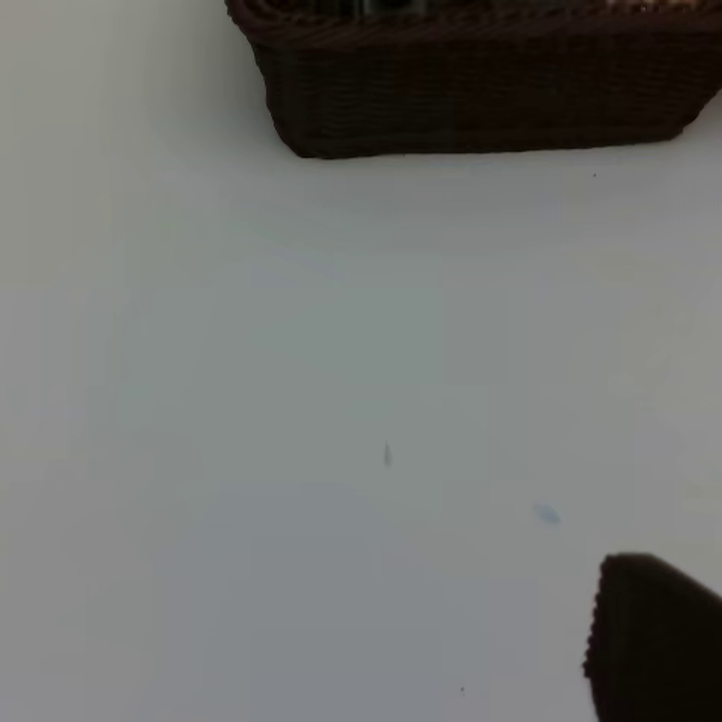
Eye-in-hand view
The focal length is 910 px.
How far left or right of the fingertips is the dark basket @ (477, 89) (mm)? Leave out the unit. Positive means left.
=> -113
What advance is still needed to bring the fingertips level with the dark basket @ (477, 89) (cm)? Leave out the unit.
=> 39
